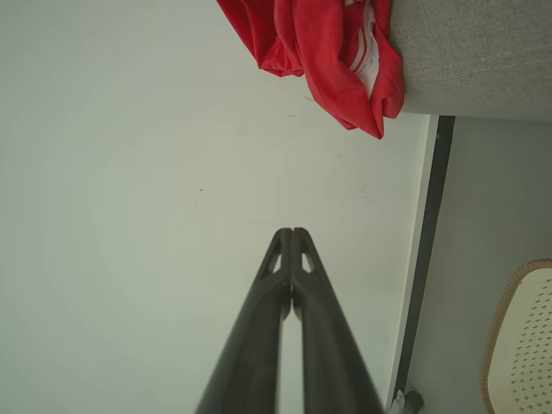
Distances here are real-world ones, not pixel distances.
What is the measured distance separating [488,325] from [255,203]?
1.911ft

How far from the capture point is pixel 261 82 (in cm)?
58.2

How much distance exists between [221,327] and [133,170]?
0.479 metres

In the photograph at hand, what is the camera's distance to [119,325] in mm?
787

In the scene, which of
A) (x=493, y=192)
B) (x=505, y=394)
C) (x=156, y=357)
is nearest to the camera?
(x=505, y=394)

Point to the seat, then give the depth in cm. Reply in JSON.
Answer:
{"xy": [533, 57], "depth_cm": 13.9}

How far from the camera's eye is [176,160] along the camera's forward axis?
0.633 metres

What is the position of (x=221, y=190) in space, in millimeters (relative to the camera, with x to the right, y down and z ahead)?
(-122, -38, 661)

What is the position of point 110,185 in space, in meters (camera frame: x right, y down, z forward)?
(-0.355, -0.046, 0.645)

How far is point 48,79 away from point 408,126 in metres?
0.716

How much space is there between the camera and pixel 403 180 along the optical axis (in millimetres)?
657

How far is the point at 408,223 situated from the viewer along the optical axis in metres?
0.699

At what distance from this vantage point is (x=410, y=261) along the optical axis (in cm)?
73.5

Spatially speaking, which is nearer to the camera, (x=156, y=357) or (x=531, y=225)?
(x=531, y=225)

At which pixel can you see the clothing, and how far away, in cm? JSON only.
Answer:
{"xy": [331, 51], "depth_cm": 24.2}

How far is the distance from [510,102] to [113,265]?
2.639ft

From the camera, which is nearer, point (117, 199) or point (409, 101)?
point (409, 101)

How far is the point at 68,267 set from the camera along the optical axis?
710 millimetres

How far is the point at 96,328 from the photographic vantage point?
784 mm
